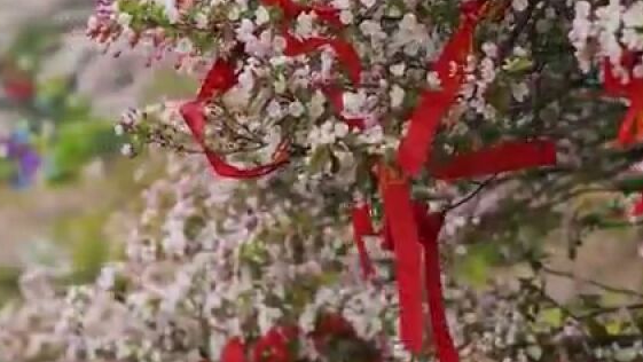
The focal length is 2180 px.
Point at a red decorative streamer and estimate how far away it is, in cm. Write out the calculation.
Pixel: (405, 256)
Edges: (391, 167), (417, 351)
Span in the image = √((417 - 391)² + (351 - 167)²) = 186 px
Actual span ≈ 25.0 cm
Depth = focal length × actual span / span in the image = 2180 × 25.0 / 186 = 293.0 cm
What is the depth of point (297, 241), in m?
3.517
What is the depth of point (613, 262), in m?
4.143
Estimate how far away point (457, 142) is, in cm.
301.1
